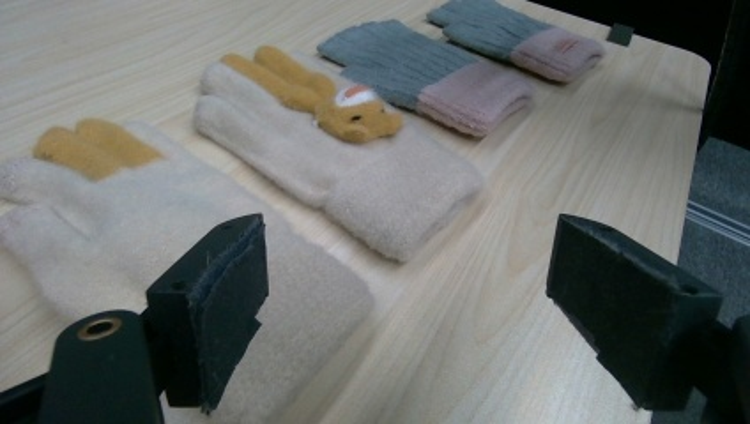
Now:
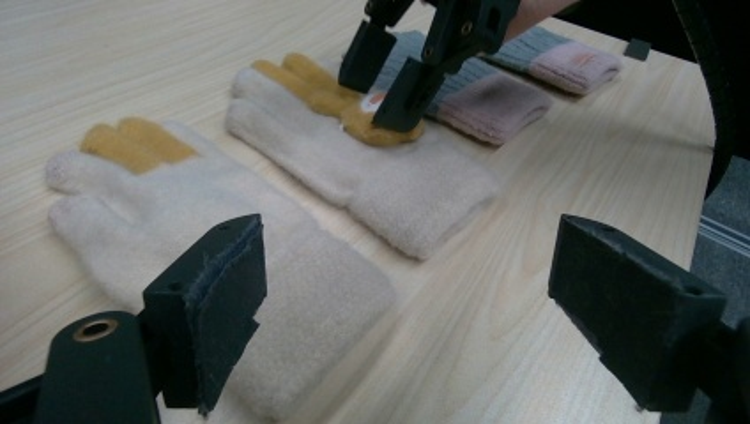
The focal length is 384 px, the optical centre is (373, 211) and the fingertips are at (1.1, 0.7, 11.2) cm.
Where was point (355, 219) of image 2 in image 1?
[331, 221]
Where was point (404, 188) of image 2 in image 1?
[382, 186]
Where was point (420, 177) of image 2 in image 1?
[398, 174]
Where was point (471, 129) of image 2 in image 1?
[452, 122]
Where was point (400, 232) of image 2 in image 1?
[378, 233]
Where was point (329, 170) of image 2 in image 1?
[303, 169]
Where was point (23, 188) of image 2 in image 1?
out of view
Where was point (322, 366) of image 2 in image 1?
[294, 385]
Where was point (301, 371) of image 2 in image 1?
[271, 392]
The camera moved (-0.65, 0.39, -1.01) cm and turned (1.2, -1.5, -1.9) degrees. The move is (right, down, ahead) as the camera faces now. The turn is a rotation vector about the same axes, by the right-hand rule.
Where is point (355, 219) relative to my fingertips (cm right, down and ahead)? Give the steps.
Match in image 1: (331, 221)
Lens distortion: small
With the camera's turn undone = (331, 221) rotated by (-1.2, 1.5, 1.9) degrees = (341, 228)
Shift in x = 341 - 355 = -14 px
Pixels from centre = 341 - 373 = -32 px
Depth = (focal length · move right - pixels from centre · move ahead) / shift = (384 · (-0.65) - (-32) · (-1.01)) / (-14) = (-249.6 - 32.32) / (-14) = -281.92 / (-14) = 20.1 cm
Right of the camera = (x - centre x) · depth / focal length = (355 - 373) · 20.1 / 384 = -0.9 cm
Down from the camera = (y - centre y) · depth / focal length = (219 - 211) · 20.1 / 384 = 0.4 cm
From the fingertips = (right, down, depth) - fingertips = (-0.9, 0.4, 20.1) - (1.1, 0.7, 11.2) = (-2.0, -0.3, 8.9) cm
Between the fingers? no
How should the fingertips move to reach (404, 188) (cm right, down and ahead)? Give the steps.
Match in image 1: (382, 186)
Lens distortion: small
With the camera's turn undone = (382, 186) rotated by (-1.2, 1.5, 1.9) degrees = (393, 195)
Shift in x = 393 - 404 = -11 px
Pixels from centre = 393 - 373 = 20 px
Depth = (focal length · move right - pixels from centre · move ahead) / shift = (384 · (-0.65) - 20 · (-1.01)) / (-11) = (-249.6 - (-20.2)) / (-11) = -229.4 / (-11) = 20.9 cm
Right of the camera = (x - centre x) · depth / focal length = (404 - 373) · 20.9 / 384 = 1.7 cm
Down from the camera = (y - centre y) · depth / focal length = (188 - 211) · 20.9 / 384 = -1.3 cm
From the fingertips = (right, down, depth) - fingertips = (1.7, -1.3, 20.9) - (1.1, 0.7, 11.2) = (0.6, -2.0, 9.7) cm
Between the fingers? no
